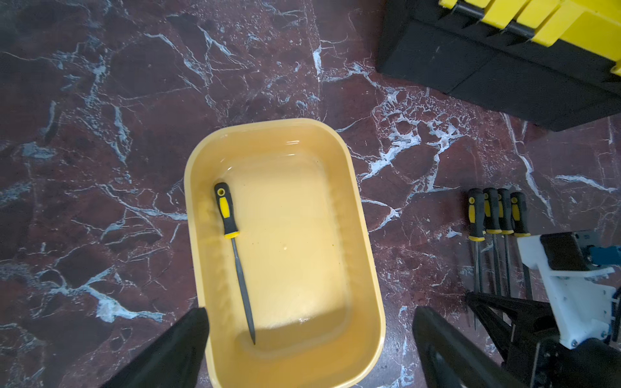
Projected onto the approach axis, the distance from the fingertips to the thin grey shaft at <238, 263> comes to 12.7 cm.
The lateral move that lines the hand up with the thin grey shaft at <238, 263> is 8.3 cm left.
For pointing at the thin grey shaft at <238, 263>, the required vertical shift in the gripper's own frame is down.
